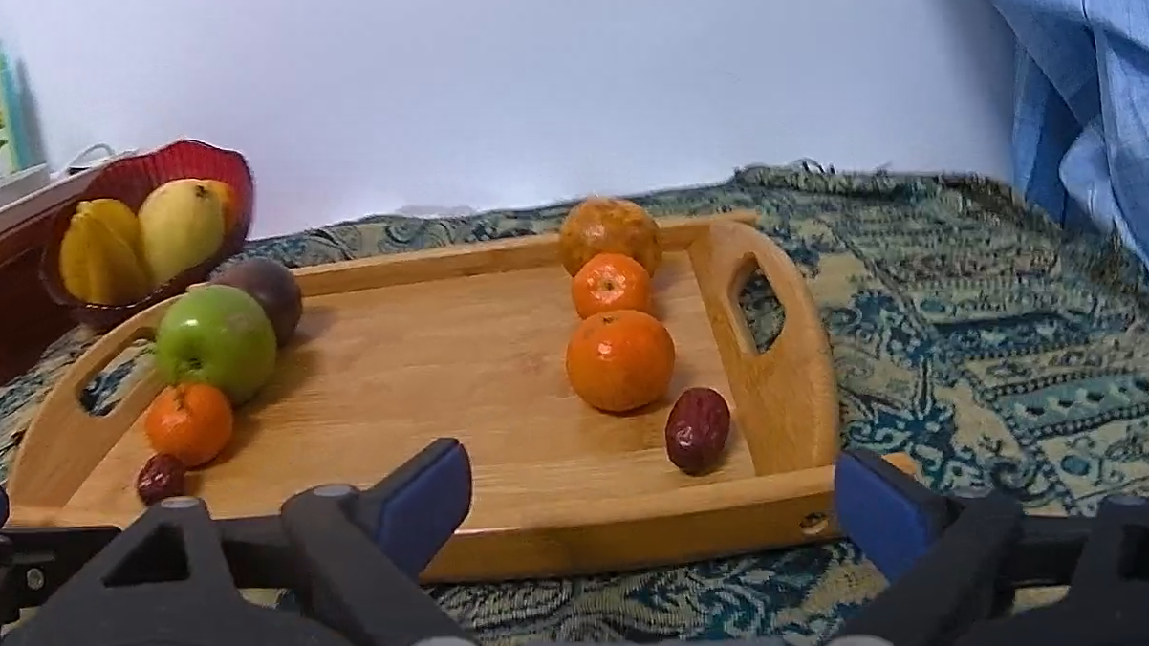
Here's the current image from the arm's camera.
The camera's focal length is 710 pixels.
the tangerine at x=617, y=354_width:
41 mm.
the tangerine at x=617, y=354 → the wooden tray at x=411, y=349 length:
131 mm.
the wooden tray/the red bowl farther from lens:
The red bowl.
